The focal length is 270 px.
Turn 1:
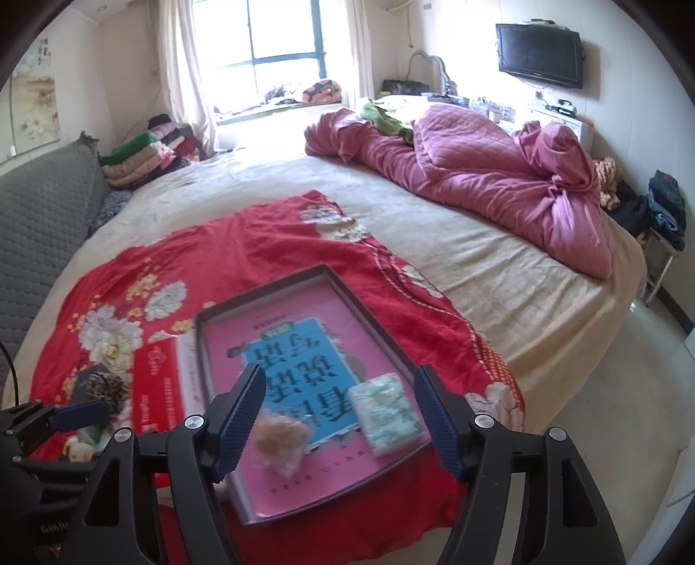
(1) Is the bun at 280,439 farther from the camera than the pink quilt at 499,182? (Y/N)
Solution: N
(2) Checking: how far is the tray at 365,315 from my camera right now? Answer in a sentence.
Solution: The tray at 365,315 sits 35.0 cm from the camera.
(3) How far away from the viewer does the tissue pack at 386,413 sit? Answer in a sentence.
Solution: The camera is separated from the tissue pack at 386,413 by 24.2 cm.
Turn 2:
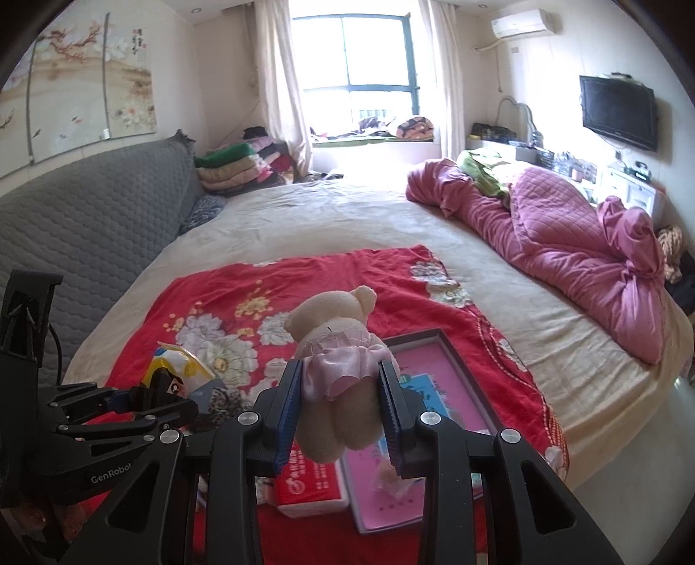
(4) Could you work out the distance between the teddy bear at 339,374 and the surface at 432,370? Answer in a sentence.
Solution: The estimated distance from the surface at 432,370 to the teddy bear at 339,374 is 37.6 cm.
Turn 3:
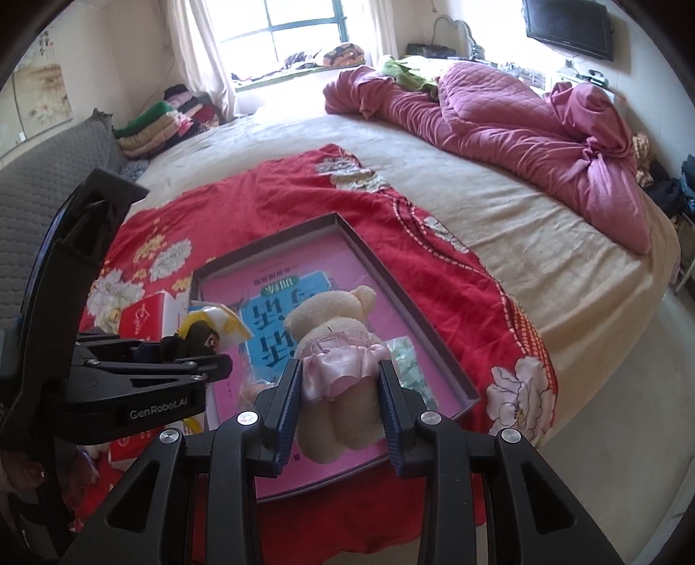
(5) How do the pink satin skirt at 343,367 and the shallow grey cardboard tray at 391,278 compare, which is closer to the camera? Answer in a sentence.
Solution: Between the pink satin skirt at 343,367 and the shallow grey cardboard tray at 391,278, the lens is nearest to the pink satin skirt.
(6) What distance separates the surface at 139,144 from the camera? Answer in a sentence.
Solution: The depth of the surface at 139,144 is 122.6 cm.
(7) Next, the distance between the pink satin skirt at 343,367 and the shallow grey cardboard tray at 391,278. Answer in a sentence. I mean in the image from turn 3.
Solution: A straight line from the pink satin skirt at 343,367 to the shallow grey cardboard tray at 391,278 would be 18.2 cm long.
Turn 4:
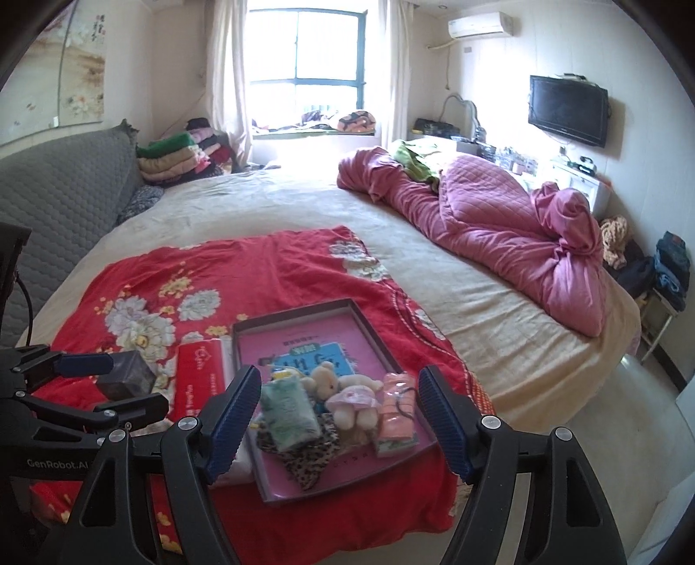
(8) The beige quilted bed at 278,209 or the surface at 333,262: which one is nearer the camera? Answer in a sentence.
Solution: Depth-wise, of the beige quilted bed at 278,209 and the surface at 333,262, the nearer is the surface at 333,262.
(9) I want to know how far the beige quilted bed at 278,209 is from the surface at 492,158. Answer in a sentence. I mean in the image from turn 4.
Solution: The straight-line distance between the beige quilted bed at 278,209 and the surface at 492,158 is 226.1 cm.
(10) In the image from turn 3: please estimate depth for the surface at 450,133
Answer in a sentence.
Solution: Looking through the camera, the surface at 450,133 is about 52.9 cm away.
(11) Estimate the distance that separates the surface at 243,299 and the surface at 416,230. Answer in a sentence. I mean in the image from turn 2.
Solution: The surface at 416,230 lies at a distance from the surface at 243,299 of about 63.3 cm.
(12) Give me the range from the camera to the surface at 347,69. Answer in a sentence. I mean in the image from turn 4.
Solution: Judging by eye, the surface at 347,69 is 267.6 cm from the camera.
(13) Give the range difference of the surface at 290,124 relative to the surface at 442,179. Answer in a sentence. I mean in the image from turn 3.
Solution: Depth-wise, the surface at 290,124 exceeds the surface at 442,179 by 51.1 cm.
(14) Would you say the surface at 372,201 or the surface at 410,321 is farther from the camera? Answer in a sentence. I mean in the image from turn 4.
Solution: In terms of distance to the camera, between the surface at 372,201 and the surface at 410,321 the larger belongs to the surface at 372,201.
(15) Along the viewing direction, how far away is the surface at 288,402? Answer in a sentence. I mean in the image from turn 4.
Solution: Measured from the camera, the surface at 288,402 is 25.9 cm away.
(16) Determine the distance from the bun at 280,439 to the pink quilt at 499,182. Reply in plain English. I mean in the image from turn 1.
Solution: Straight-line distance, the bun at 280,439 to the pink quilt at 499,182: 68.9 cm.
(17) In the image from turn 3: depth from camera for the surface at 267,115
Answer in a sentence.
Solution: The estimated depth of the surface at 267,115 from the camera is 125.4 cm.
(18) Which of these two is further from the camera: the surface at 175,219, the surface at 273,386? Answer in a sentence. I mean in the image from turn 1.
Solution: Between the surface at 175,219 and the surface at 273,386, the more distant from the lens is the surface at 175,219.
